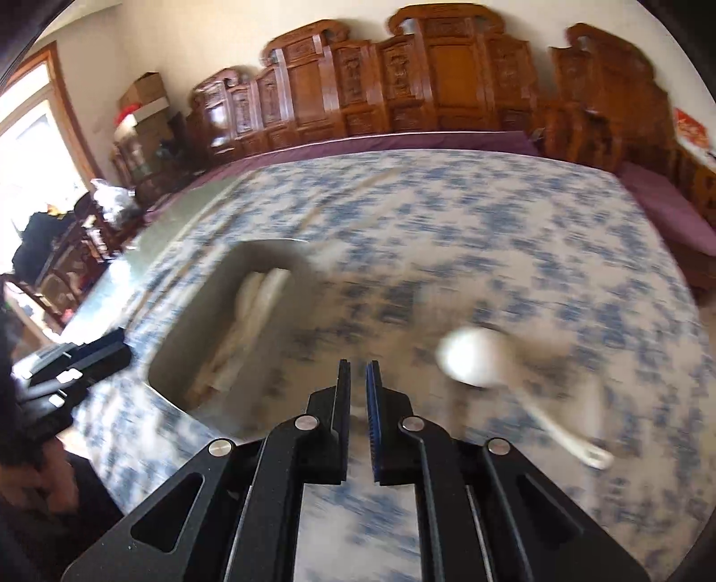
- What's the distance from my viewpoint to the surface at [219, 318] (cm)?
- 31.1 cm.
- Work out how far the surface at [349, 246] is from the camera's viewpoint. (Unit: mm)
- 355 mm.
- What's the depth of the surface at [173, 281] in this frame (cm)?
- 41.5 cm.
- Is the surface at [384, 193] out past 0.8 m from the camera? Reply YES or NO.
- NO.
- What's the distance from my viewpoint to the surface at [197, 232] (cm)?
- 53.2 cm.
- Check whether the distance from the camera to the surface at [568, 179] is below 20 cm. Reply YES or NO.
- NO.
